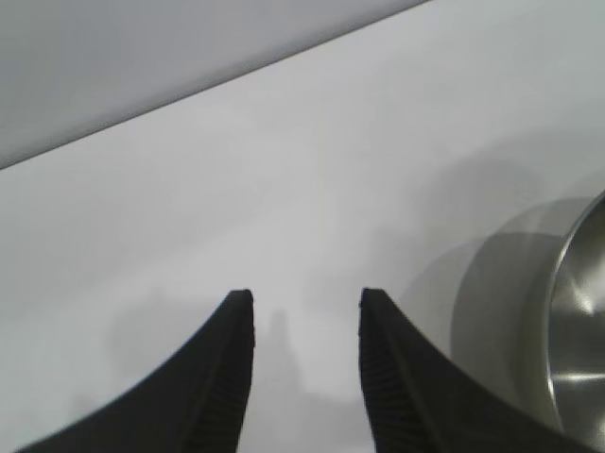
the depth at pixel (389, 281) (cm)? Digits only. 31
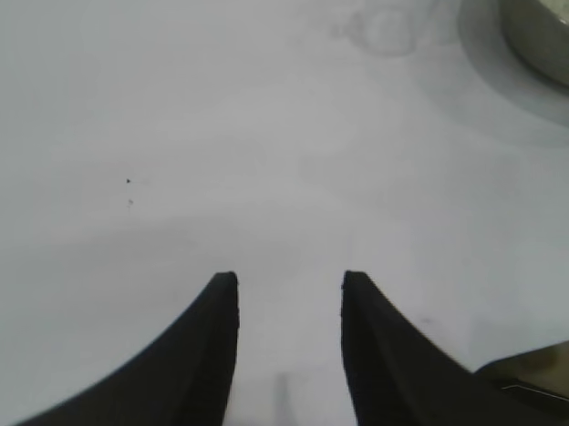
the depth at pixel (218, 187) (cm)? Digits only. 37
